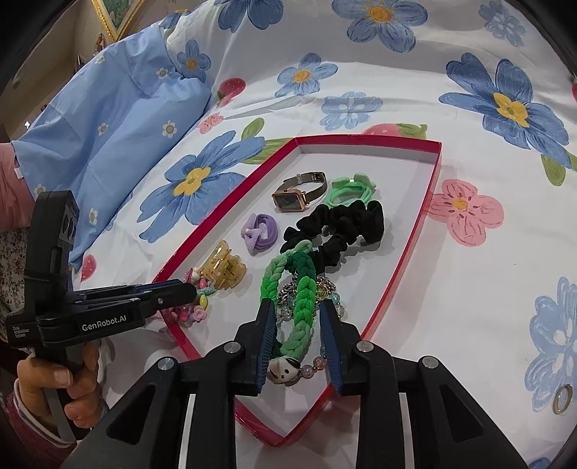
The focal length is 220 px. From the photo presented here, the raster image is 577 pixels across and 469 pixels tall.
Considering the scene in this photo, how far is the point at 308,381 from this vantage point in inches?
4.74

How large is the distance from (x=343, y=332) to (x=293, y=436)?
0.207ft

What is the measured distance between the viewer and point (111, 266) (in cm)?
30.0

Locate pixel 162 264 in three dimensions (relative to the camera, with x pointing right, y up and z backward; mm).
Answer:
(-168, -22, -251)

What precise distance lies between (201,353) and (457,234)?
0.236m

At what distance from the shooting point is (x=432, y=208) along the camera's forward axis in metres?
0.169

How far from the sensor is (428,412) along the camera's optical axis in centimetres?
4.4

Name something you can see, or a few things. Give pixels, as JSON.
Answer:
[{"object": "green braided bracelet", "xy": [298, 306]}, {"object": "gold ring", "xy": [563, 398]}]

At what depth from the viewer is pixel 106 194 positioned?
0.415m

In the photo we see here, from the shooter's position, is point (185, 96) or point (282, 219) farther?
point (185, 96)

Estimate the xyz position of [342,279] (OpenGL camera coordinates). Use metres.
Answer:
(0.037, -0.024, -0.162)

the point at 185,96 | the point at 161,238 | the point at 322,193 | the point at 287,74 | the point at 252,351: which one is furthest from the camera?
the point at 185,96

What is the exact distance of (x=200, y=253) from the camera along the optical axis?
9.56 inches

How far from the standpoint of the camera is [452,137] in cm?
20.0

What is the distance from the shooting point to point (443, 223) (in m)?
0.157

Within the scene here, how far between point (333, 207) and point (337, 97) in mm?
267

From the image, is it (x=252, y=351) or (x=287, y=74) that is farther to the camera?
(x=287, y=74)

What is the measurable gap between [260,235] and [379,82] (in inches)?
14.20
